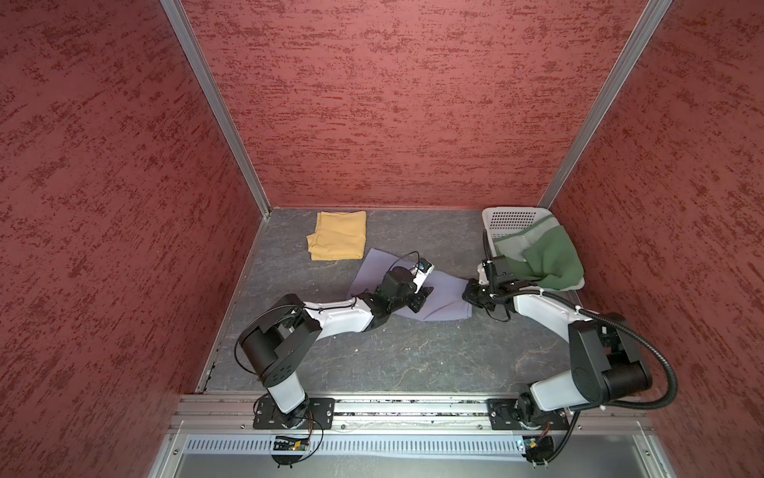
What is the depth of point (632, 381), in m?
0.444
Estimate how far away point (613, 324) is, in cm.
44.9
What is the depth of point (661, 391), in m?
0.721
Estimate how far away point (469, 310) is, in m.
0.878
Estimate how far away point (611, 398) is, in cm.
43.8
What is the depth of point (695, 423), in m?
0.639
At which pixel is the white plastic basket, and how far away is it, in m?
(497, 222), 1.144 m
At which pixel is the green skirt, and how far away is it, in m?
(544, 250), 1.002 m
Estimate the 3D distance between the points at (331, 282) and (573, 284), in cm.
78.6
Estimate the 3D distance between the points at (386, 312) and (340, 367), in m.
0.278
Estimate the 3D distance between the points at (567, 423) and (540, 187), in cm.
84.5
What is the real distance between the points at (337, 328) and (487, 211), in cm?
77.5
